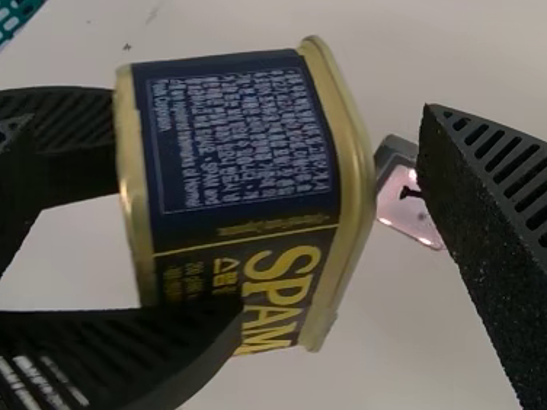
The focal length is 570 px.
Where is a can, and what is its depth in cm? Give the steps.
Location: (246, 166)
Opposite edges: (126, 222), (374, 183)
Size in the image = √((374 - 126)² + (222 - 183)²) = 251 px
Actual size ≈ 5.2 cm
Distance from the camera = focal length × actual size / size in the image = 570 × 5.2 / 251 = 11.8 cm
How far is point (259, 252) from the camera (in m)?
0.123
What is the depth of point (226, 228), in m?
0.117
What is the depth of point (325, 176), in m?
0.118
